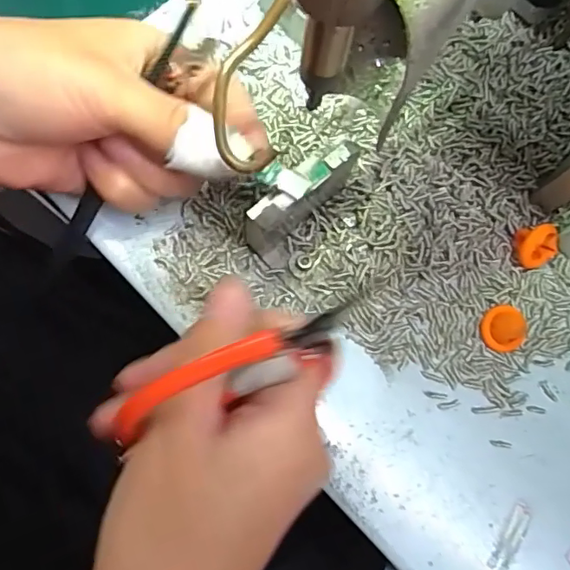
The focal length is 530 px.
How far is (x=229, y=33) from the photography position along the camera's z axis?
0.256 m

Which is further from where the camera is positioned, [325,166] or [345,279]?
[345,279]

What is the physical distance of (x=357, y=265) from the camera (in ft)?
0.753

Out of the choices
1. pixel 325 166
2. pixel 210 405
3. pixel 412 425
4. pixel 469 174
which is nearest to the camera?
pixel 210 405

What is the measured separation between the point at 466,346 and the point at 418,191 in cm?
7.1

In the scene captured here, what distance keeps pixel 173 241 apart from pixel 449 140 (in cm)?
13.4

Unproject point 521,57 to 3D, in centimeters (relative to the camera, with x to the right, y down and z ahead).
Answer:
(11.6, -11.1, 26.0)

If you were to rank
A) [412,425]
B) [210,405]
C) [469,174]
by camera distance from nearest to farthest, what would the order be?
[210,405], [412,425], [469,174]

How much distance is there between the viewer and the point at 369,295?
229 mm

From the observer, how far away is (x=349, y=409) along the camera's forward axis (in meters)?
0.221

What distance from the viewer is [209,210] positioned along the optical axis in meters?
0.234

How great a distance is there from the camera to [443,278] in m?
0.234

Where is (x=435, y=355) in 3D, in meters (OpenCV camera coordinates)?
(0.065, 0.030, 0.228)

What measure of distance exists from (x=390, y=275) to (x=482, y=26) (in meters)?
0.139

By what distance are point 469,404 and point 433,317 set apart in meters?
0.040

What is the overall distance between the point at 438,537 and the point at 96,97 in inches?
8.12

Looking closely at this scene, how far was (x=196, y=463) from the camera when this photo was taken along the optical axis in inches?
6.22

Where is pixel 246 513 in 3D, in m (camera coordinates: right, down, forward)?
(-0.011, 0.066, 0.153)

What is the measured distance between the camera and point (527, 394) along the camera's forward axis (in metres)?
0.227

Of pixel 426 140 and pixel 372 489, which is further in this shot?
pixel 426 140

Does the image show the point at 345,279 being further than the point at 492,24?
No

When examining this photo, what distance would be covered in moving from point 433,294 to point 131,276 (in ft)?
0.430

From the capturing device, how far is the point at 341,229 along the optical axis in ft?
0.757
